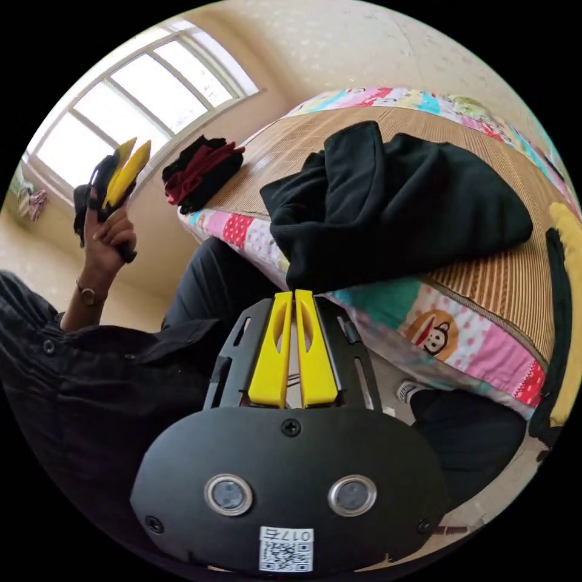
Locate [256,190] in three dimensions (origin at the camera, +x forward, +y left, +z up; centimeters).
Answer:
(56.6, 13.4, 40.6)

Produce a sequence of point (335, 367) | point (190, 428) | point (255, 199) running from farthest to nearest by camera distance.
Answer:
point (255, 199), point (335, 367), point (190, 428)

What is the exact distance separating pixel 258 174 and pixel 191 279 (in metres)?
0.516

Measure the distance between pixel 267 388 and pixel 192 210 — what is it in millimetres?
993

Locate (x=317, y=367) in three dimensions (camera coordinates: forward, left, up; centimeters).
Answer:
(7.0, -1.1, -3.0)

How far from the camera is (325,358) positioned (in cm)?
7.4

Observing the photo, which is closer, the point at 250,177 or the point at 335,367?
the point at 335,367

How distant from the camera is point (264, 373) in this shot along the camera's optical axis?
2.64 inches

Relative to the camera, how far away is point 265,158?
2.208ft

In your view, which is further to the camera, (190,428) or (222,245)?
(222,245)

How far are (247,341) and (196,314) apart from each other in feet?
1.488

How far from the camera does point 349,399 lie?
5.7 centimetres

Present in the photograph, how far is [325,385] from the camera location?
6.3 centimetres

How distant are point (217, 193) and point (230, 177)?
0.121 m

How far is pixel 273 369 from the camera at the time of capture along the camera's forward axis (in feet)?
0.225

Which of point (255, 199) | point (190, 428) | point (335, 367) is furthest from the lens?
point (255, 199)

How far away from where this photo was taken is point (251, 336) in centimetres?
8.3

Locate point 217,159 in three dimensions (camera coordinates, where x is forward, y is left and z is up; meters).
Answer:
(0.653, 0.377, 0.702)

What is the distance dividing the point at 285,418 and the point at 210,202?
94.8 cm

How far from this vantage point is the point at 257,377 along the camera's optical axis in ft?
0.215

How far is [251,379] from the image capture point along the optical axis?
0.215ft

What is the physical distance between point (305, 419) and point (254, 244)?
0.461 metres

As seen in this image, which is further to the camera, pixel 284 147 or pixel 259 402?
pixel 284 147
